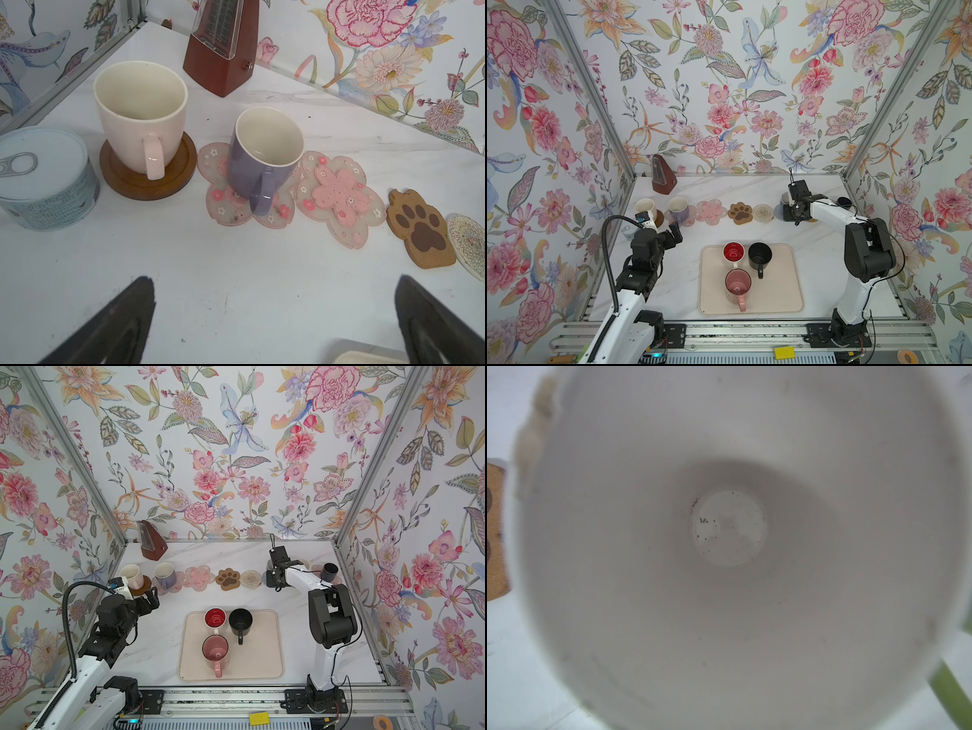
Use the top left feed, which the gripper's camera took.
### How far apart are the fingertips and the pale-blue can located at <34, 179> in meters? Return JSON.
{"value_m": 0.238}

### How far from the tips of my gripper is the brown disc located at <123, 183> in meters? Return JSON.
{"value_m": 0.255}

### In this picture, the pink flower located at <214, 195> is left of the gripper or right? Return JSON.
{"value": "left"}

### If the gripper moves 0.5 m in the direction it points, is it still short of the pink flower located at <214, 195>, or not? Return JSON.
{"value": false}

